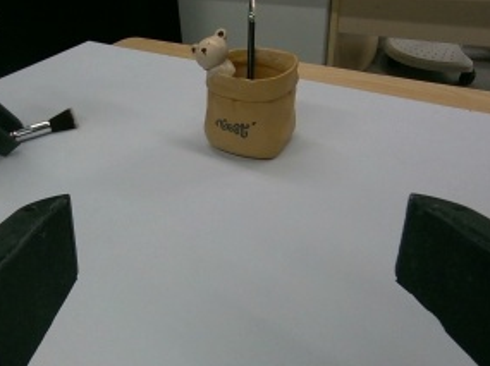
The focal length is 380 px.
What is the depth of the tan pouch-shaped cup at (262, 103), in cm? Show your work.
True span ≈ 7.5 cm
Endpoints: (207, 100), (294, 106)
Span in the image = √((294 - 207)² + (106 - 100)²) = 87 px
Depth = focal length · true span / span in the image = 380 · 7.5 / 87 = 32.8 cm
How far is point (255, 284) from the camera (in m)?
0.235
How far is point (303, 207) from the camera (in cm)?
28.3
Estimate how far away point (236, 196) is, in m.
0.302
